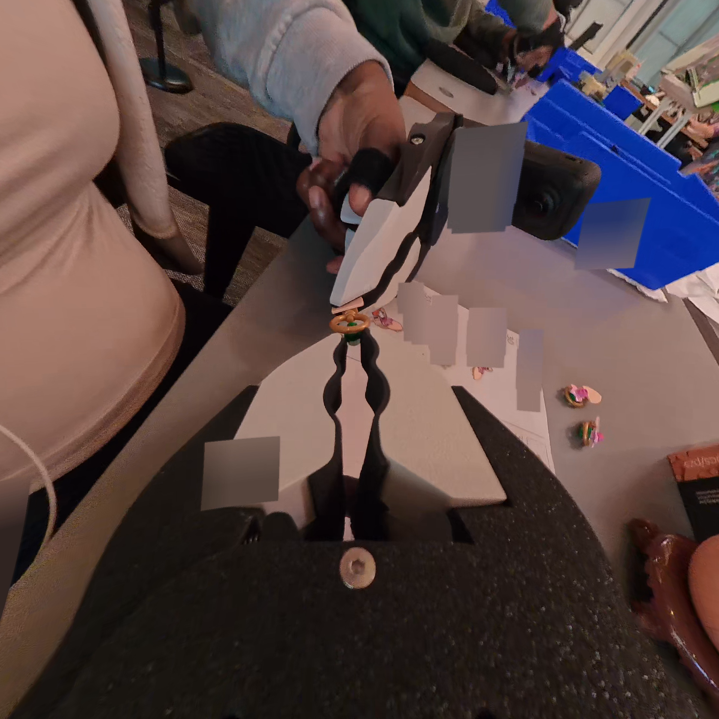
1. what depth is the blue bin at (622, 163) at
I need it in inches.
13in.
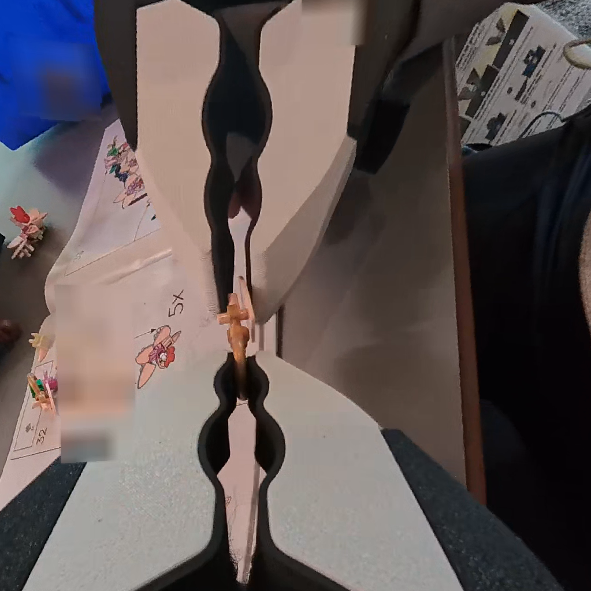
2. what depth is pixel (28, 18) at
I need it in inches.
15in.
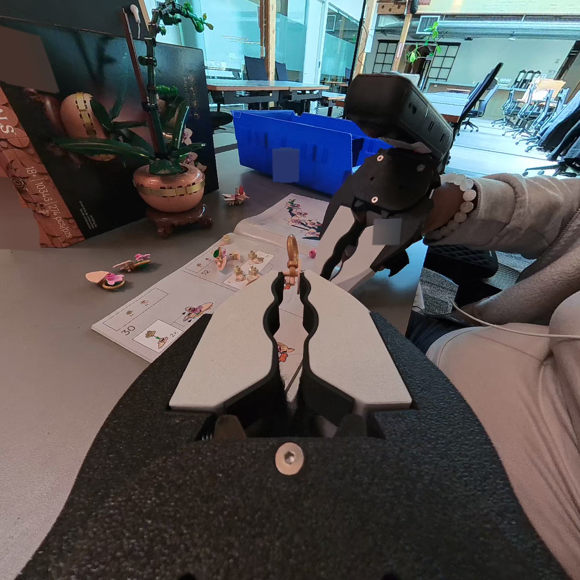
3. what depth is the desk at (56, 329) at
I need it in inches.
8in.
